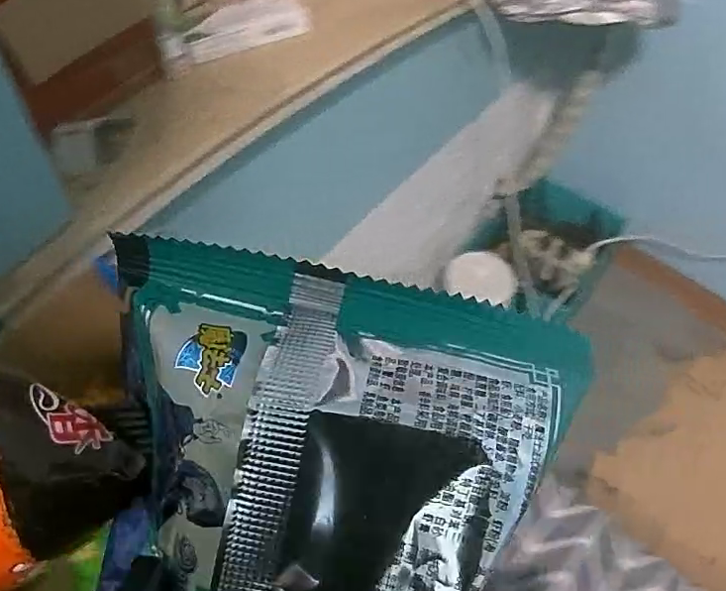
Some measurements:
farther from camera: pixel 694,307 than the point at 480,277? Yes.
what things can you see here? there's a shiny snack packet, other colourful packaging, a wooden surface, a round white object, a bin-like box, some cables and a grey zigzag-patterned fabric.
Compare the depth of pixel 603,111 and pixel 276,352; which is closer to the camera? Pixel 276,352.
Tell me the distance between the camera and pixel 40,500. 4.5 inches.
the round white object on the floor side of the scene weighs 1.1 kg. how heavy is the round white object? the round white object weighs 1.1 kg.
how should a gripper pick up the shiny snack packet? gently pinch its sealed edge
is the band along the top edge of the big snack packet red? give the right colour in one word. teal
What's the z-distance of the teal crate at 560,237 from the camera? 52.5 inches.
